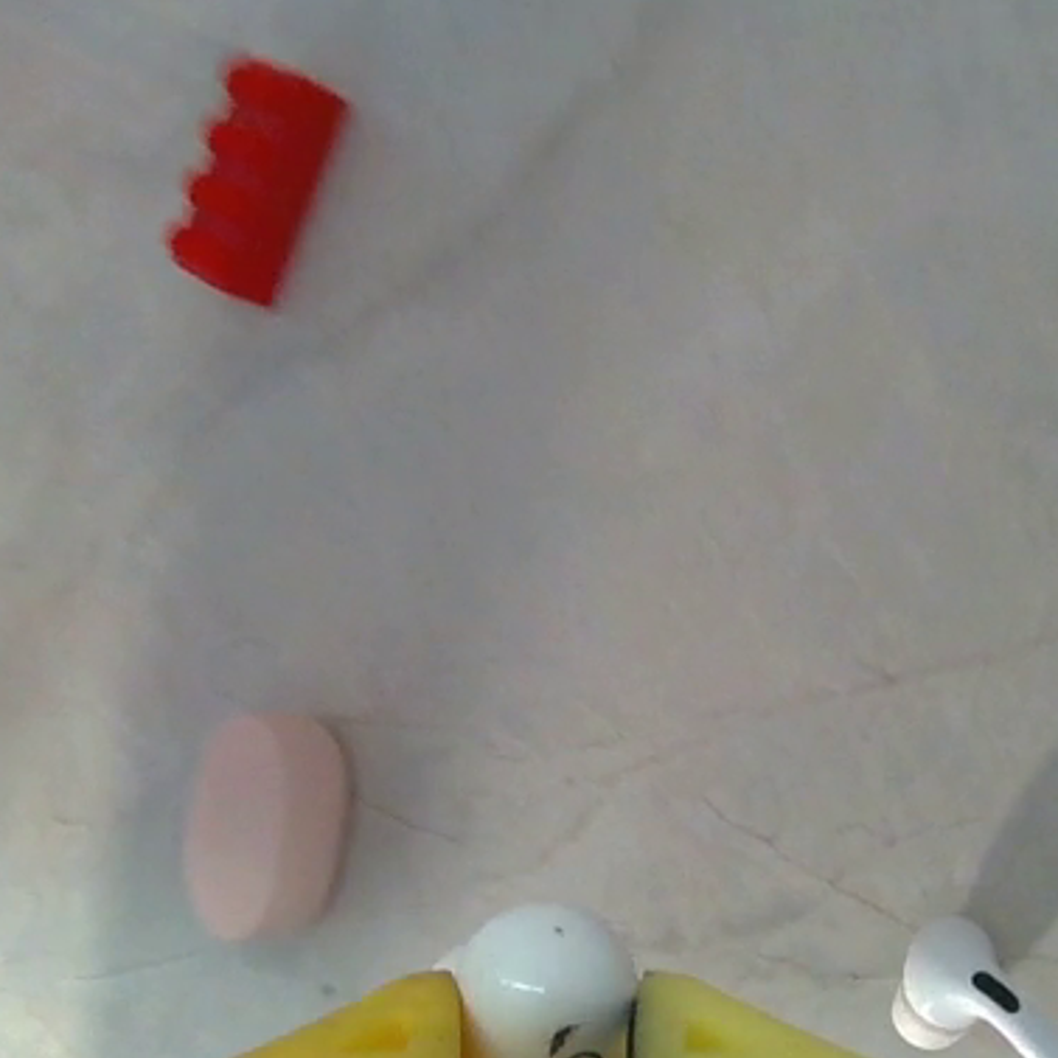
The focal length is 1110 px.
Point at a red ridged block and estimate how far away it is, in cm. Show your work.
Location: (256, 141)
Opposite edges: (219, 289), (294, 72)
Apparent size = √((294 - 219)² + (289 - 72)²) = 230 px
Real size ≈ 6.3 cm
Distance from the camera = focal length × real size / apparent size = 1110 × 6.3 / 230 = 30.4 cm
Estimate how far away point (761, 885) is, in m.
0.214
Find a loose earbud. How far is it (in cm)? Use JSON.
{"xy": [986, 1000], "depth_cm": 17.2}
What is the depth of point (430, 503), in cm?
28.1
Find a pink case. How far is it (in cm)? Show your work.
Location: (265, 829)
Opposite edges: (246, 938), (291, 715)
Apparent size = √((291 - 246)² + (938 - 715)²) = 227 px
Real size ≈ 5.7 cm
Distance from the camera = focal length × real size / apparent size = 1110 × 5.7 / 227 = 27.9 cm
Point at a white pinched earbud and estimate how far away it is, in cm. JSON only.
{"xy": [548, 1022], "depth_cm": 8.2}
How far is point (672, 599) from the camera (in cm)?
23.3
